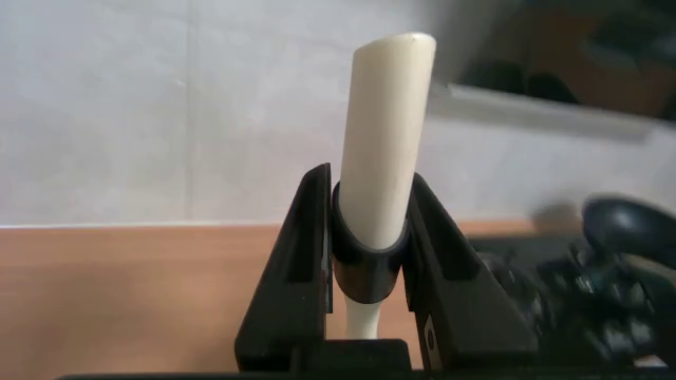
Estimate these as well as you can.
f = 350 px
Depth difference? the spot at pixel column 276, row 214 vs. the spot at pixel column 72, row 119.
23.3 centimeters
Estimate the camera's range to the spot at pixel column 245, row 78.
58.8 centimeters
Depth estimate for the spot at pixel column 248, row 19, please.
53.6 centimeters
